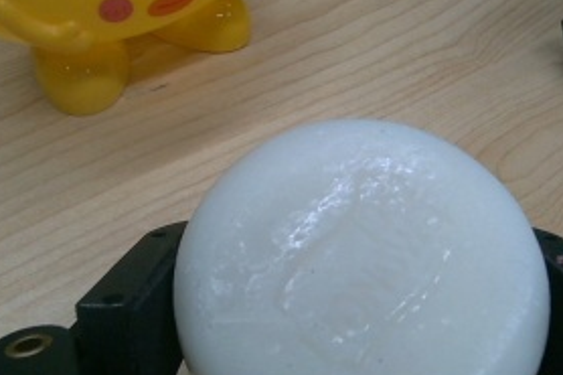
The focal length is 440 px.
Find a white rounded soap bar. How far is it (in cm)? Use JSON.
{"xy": [361, 282], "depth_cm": 7.0}
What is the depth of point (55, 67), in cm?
15.1
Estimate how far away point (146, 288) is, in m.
0.072
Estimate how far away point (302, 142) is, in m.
0.083
